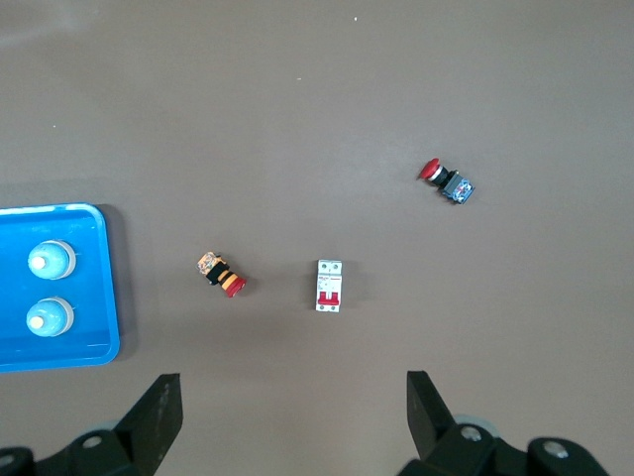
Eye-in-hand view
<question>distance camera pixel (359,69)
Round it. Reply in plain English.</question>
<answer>Estimated at 60 centimetres.</answer>
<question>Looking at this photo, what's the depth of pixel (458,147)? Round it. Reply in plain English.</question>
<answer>Close to 61 centimetres.</answer>
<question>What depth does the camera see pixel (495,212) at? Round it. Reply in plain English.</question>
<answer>Pixel (495,212) sits about 62 centimetres away.</answer>
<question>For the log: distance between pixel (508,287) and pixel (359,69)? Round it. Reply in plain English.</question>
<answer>Close to 43 centimetres.</answer>
